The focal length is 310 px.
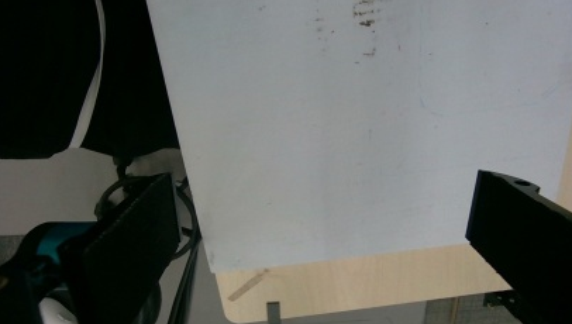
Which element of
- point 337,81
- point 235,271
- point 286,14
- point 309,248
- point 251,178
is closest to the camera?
point 286,14

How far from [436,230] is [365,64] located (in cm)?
25.9

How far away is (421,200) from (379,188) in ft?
0.215

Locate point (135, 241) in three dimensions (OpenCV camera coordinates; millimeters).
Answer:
(-39, 21, 81)

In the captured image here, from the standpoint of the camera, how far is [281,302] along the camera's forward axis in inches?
19.46

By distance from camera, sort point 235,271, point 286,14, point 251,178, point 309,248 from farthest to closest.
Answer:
point 235,271
point 309,248
point 251,178
point 286,14

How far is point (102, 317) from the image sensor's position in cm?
6.7

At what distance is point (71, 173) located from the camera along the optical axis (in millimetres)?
1091

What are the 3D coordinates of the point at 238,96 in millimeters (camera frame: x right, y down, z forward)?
(-56, -77, 363)

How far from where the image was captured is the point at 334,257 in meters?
0.446

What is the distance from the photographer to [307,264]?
47.2 cm

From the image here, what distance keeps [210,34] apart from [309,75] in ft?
0.390

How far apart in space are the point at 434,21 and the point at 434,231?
28.1cm

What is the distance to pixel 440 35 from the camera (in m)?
0.351

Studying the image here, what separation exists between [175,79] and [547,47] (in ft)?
1.453

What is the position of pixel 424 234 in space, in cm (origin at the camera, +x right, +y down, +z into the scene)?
(20.1, 10.5, 43.9)

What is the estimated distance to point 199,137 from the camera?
0.378m

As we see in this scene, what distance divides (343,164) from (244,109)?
14.4 centimetres

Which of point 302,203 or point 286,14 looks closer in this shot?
point 286,14

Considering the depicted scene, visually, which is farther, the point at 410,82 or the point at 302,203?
the point at 302,203

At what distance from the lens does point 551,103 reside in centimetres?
38.4

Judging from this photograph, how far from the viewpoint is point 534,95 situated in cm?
38.0

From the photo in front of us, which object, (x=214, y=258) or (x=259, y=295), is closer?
(x=214, y=258)
